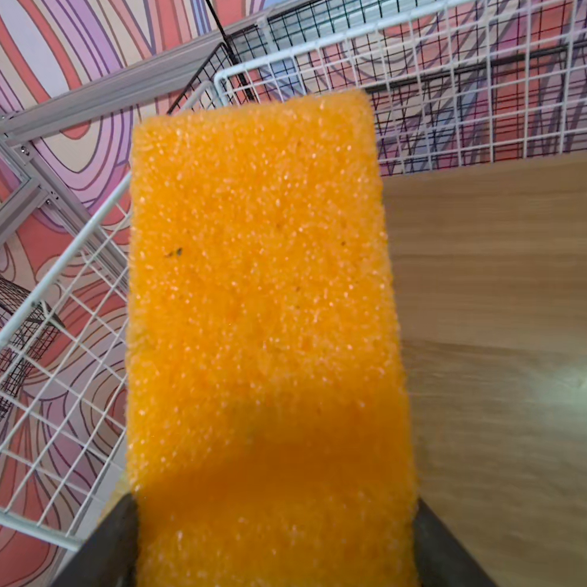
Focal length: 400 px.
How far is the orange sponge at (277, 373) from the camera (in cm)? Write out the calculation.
True span ≈ 6.5 cm
Endpoints: (128, 384), (401, 364)
Apparent span = √((401 − 128)² + (384 − 364)²) = 274 px
Depth = focal length × true span / apparent span = 400 × 6.5 / 274 = 9.5 cm
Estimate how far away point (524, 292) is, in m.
0.14
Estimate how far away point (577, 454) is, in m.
0.10
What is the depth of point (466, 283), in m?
0.15
